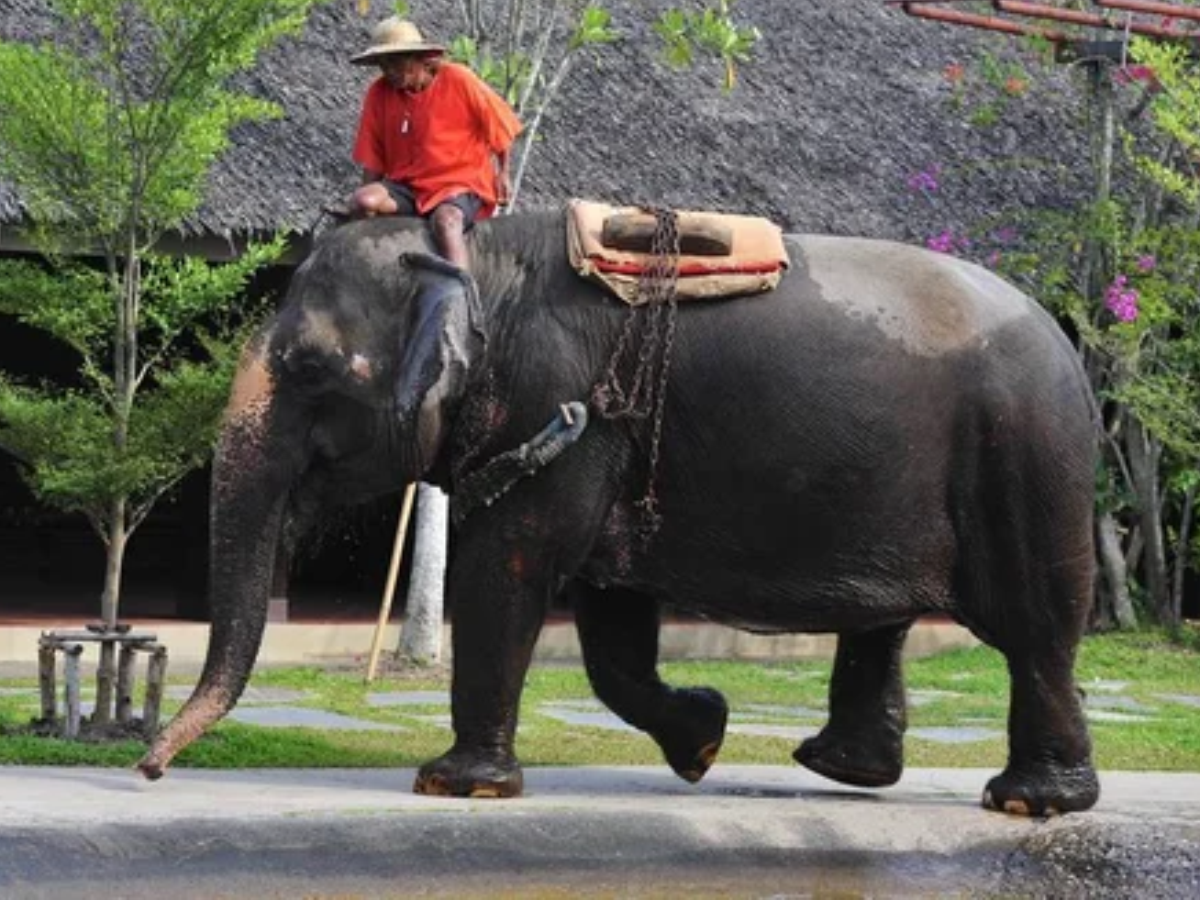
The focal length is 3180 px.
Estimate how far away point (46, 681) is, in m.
10.953
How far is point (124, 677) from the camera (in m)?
10.906
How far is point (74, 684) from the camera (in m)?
10.805
